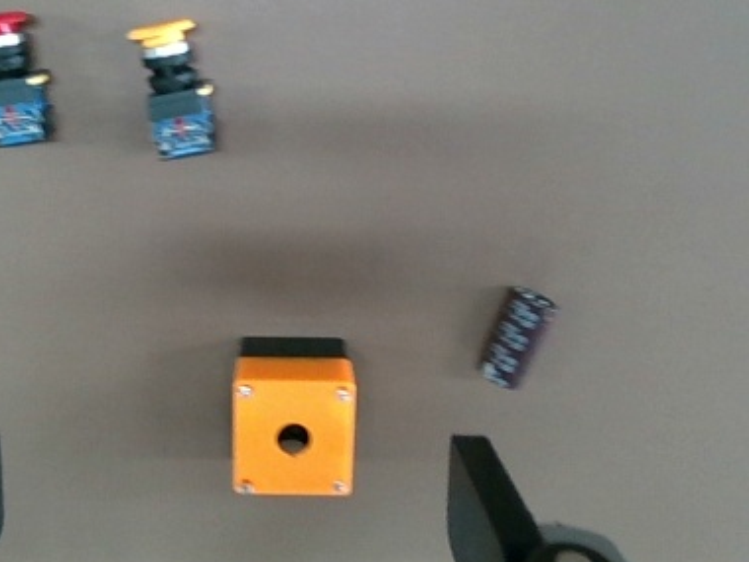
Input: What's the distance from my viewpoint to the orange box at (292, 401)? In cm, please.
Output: 46.1 centimeters from the camera.
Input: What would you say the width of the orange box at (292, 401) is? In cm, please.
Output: Probably around 7.3 centimeters.
